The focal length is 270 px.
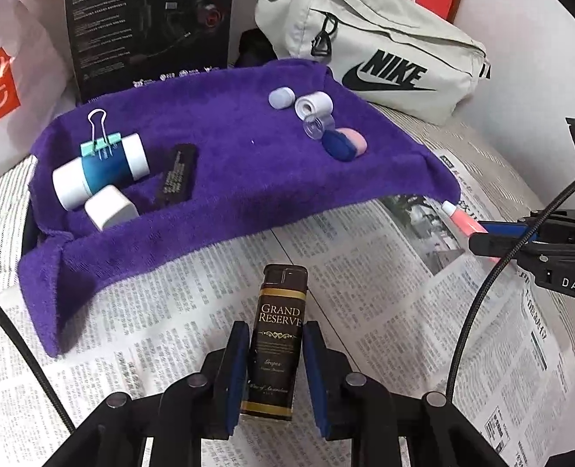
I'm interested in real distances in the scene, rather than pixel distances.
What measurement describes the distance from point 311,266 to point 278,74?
25.6cm

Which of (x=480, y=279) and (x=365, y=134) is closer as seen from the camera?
(x=480, y=279)

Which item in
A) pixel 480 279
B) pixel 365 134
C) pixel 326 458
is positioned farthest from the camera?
pixel 365 134

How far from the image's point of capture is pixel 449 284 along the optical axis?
0.184 metres

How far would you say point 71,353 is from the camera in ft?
0.355

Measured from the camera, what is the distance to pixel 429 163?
8.53 inches

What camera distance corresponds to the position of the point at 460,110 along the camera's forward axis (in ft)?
1.640

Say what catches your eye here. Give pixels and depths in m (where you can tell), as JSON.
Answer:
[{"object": "black box", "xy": [148, 24]}, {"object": "white cap", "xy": [110, 208], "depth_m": 0.140}, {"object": "cable", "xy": [480, 298]}, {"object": "dark brown lighter", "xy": [277, 333], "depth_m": 0.111}, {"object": "purple towel", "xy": [236, 163], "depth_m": 0.214}, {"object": "white Nike bag", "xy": [375, 50], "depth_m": 0.282}]

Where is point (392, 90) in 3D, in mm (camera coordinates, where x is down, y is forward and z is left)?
(-210, 329, -153)

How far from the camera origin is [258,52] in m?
0.365

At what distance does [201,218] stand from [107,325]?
0.086 metres

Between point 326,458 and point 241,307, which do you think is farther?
point 241,307

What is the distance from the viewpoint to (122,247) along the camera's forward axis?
12.8cm

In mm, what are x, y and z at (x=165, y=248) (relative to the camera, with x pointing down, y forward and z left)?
(8, 146, 72)

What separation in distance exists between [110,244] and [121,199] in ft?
0.121

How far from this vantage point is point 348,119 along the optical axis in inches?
11.16

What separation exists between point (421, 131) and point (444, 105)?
7.3 centimetres

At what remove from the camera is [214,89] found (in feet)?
0.887
